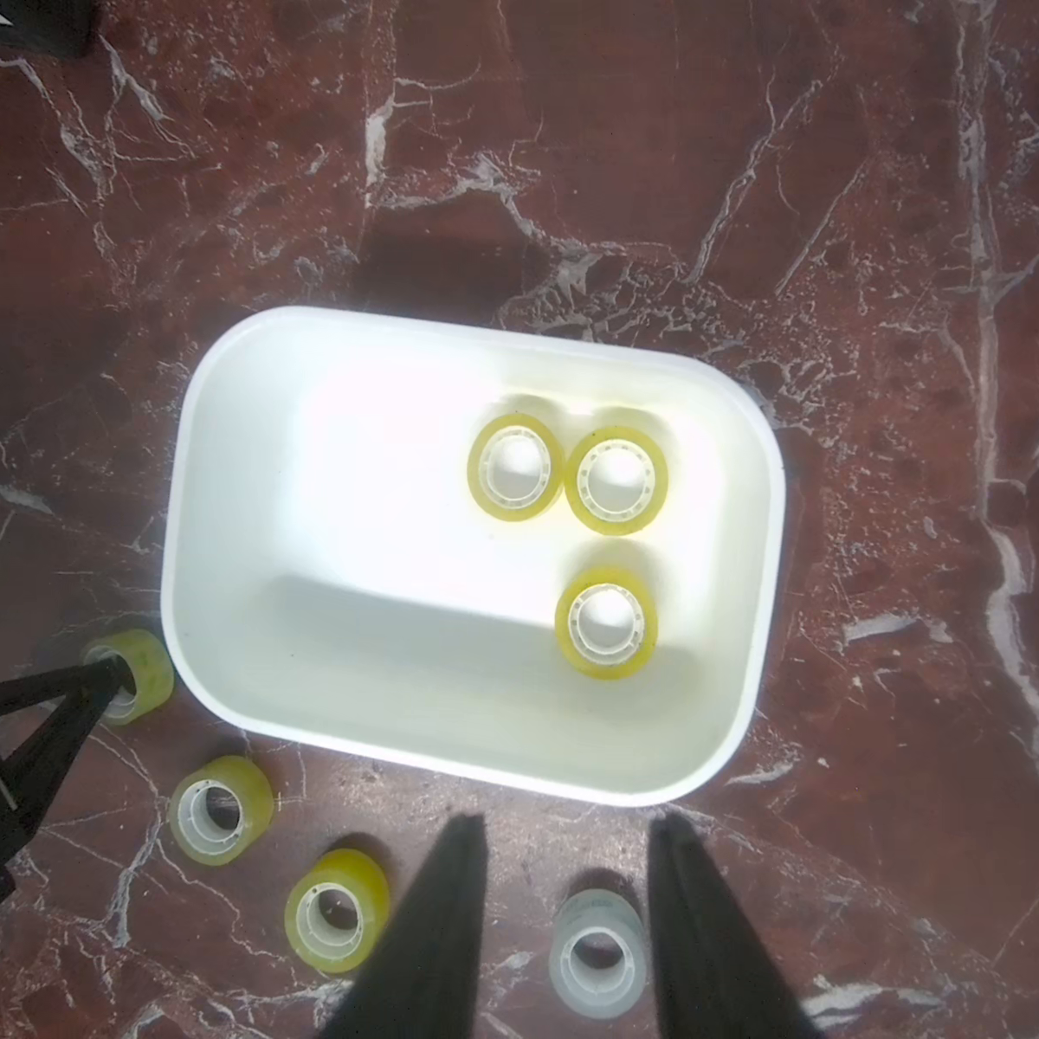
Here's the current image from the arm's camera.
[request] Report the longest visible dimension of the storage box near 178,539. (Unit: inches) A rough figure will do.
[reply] 10 inches
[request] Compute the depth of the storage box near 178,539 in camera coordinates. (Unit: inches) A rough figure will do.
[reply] 10 inches
